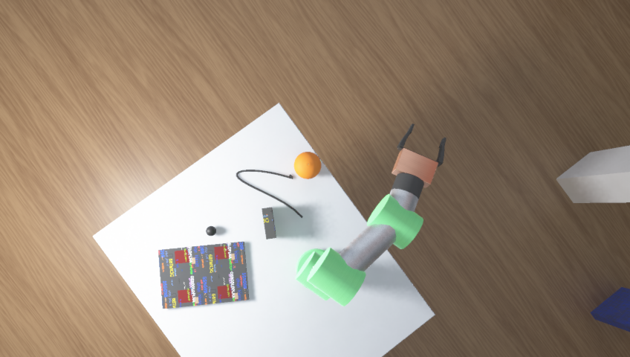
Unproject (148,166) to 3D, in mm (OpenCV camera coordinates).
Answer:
(-712, -49, 2128)

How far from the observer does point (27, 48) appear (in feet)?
6.957

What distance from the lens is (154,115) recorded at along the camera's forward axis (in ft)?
7.025

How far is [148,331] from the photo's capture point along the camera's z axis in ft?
6.859

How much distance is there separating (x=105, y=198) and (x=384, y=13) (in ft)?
4.812

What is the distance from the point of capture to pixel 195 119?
7.062 ft

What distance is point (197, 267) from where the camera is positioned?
4.755 feet

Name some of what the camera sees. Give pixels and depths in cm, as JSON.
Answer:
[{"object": "box", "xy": [269, 223], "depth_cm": 141.5}, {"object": "book", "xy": [203, 274], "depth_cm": 144.9}]

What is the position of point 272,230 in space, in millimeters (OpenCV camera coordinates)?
(-122, 149, 1414)

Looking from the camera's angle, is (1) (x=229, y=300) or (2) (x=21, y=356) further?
(2) (x=21, y=356)

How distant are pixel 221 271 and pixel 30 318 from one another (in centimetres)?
113.4

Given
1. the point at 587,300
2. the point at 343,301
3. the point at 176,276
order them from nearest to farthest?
1. the point at 343,301
2. the point at 176,276
3. the point at 587,300

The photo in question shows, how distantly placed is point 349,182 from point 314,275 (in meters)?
1.133

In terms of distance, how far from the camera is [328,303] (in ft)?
4.861

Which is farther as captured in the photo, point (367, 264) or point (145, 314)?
point (145, 314)

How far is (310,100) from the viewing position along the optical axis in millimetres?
2192

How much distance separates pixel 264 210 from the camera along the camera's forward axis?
141.6cm

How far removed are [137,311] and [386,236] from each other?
1.391 meters
